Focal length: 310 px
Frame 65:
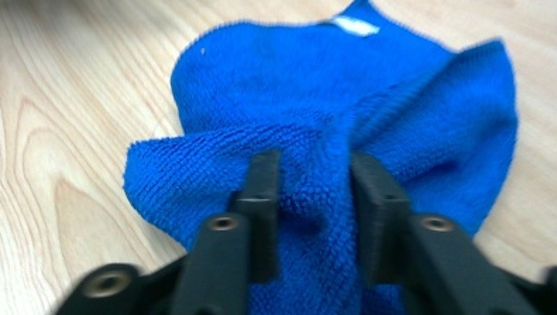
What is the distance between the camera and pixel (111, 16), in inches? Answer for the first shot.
around 9.0 inches
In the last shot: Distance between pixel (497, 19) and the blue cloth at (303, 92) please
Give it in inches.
around 5.8 inches
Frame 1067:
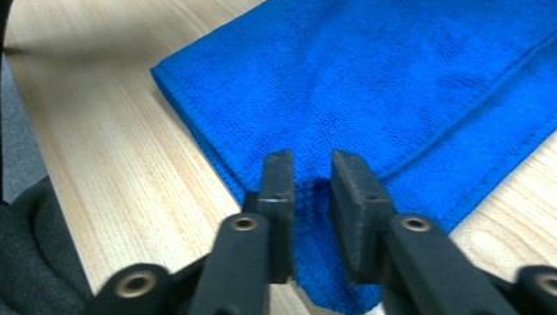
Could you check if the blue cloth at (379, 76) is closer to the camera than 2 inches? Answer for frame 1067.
nope
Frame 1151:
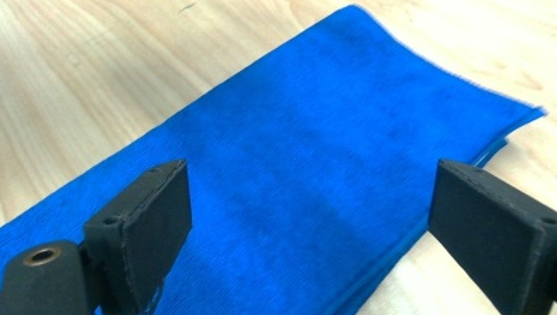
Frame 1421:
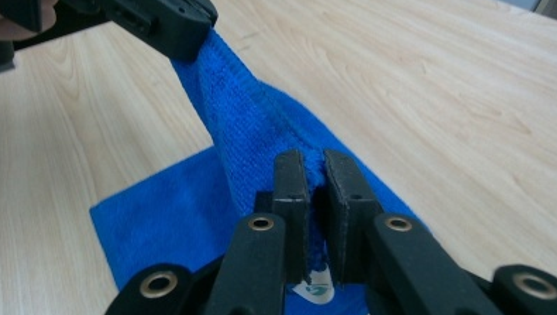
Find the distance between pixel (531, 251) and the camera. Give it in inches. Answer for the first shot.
around 4.6 inches
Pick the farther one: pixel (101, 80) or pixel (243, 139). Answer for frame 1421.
pixel (101, 80)
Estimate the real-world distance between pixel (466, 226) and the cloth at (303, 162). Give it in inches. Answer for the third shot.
around 4.1 inches
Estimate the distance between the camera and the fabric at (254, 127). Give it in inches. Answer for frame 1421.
around 4.4 inches
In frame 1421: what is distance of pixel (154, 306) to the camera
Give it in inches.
around 2.0 inches
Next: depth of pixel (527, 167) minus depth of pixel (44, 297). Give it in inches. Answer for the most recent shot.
around 1.3 inches
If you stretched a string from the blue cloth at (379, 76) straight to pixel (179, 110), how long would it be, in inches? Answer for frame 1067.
around 4.1 inches
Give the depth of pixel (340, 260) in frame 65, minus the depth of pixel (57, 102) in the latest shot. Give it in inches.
-8.4 inches
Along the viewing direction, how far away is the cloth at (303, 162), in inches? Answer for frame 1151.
around 6.9 inches
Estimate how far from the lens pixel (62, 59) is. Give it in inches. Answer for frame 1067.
around 7.9 inches
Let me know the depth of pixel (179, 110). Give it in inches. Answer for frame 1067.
around 6.3 inches
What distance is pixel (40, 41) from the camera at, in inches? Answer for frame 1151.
around 10.1 inches
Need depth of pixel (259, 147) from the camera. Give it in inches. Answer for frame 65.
around 4.5 inches
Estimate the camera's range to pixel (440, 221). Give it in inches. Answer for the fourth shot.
around 7.6 inches
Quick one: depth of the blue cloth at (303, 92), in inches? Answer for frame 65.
around 6.0 inches
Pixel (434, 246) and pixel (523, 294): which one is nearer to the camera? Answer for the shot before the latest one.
pixel (523, 294)
